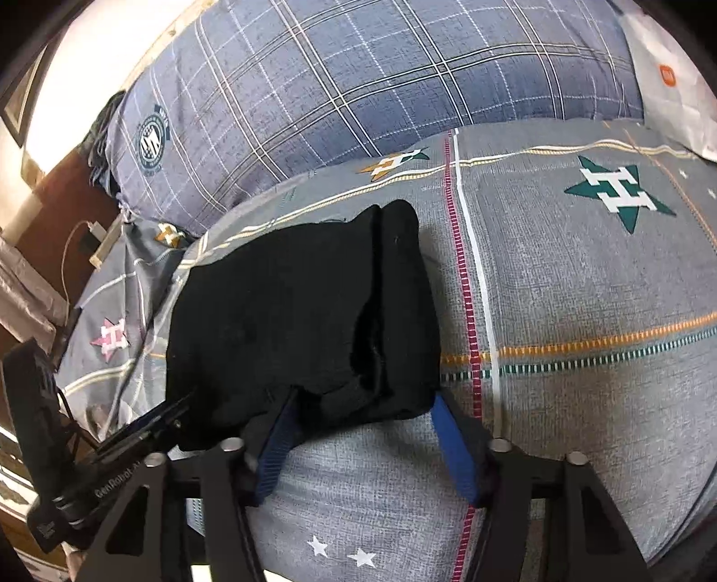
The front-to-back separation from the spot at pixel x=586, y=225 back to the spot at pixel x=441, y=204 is 73 millimeters.
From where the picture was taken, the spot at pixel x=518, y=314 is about 138 millimeters away.
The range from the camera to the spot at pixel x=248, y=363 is 145 millimeters.
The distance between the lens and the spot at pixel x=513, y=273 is 152 millimeters.
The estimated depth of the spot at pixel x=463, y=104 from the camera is 305 millimeters.
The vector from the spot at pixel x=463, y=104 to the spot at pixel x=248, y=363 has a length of 400 millimeters.
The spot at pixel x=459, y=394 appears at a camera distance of 131 millimeters.
